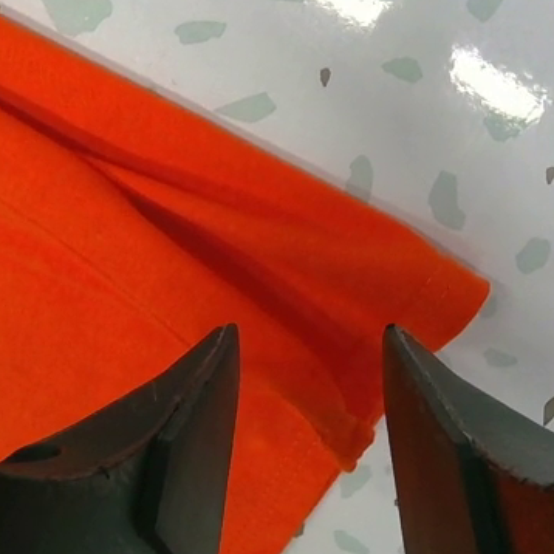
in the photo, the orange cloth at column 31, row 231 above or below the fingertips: above
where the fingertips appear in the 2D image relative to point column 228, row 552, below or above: above
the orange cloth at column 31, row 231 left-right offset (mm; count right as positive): -94
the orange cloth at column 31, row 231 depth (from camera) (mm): 204
